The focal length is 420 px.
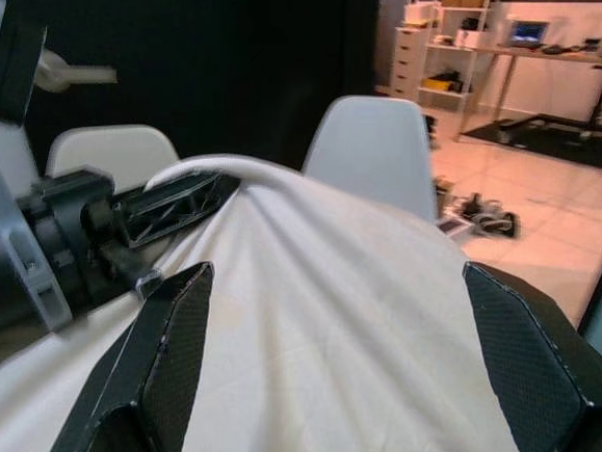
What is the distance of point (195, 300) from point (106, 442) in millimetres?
35

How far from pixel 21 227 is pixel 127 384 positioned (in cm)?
9.4

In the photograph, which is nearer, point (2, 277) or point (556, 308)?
point (556, 308)

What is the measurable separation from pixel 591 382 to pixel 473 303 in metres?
0.039

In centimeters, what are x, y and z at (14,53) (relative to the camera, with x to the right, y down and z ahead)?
(-8.6, -5.2, 12.7)

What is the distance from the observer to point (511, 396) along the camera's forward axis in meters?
0.087

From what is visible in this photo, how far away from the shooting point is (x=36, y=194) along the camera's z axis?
153 mm

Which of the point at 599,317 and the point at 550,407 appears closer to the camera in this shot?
the point at 550,407

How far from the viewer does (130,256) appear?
0.160m

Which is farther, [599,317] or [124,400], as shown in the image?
[599,317]

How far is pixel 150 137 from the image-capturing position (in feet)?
2.849

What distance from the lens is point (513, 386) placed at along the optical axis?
86 mm

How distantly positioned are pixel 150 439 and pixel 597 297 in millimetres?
1018

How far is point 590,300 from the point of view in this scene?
87.4 centimetres

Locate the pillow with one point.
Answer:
(336,371)

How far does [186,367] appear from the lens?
0.086 meters

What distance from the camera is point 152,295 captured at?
0.294 feet

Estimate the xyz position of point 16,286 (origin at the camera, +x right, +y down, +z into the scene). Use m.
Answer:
(-0.094, 0.020, 0.139)
